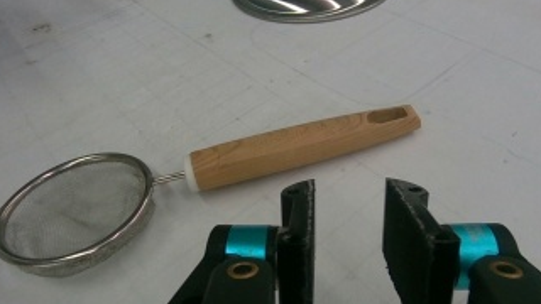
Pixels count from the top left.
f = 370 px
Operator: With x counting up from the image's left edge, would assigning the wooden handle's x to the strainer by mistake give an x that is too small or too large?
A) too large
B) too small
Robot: A
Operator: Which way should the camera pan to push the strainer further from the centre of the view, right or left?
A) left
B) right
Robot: B
